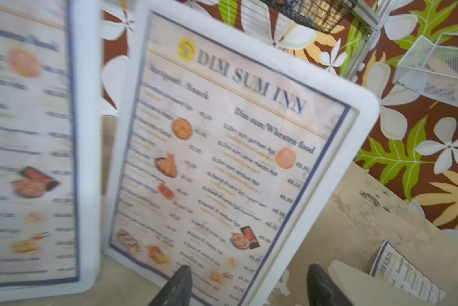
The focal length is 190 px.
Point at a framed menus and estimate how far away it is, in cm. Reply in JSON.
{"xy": [242, 132], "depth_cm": 13.5}
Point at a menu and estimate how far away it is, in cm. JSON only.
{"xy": [30, 250], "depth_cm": 14.1}
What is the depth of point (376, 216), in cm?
44.7
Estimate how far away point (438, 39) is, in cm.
54.2
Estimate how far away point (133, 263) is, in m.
0.189
